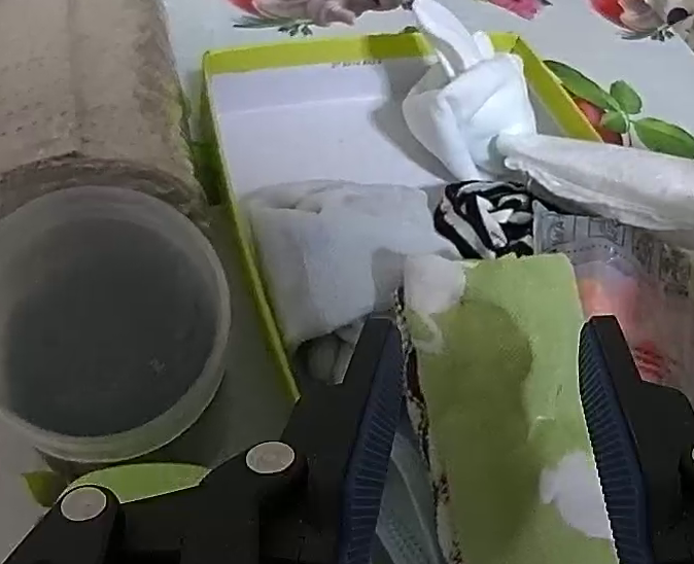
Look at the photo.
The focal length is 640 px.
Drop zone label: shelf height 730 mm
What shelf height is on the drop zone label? 730 mm
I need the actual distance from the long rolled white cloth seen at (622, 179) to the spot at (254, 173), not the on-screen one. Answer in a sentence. I'd say 0.135 m.
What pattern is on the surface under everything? Flowers and leaves
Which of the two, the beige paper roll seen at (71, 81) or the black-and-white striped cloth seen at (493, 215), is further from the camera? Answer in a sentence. My answer is the black-and-white striped cloth.
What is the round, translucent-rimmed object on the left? A plastic container
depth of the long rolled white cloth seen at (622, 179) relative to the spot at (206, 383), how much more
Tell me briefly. Around 0.043 m deeper.
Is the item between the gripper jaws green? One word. Yes
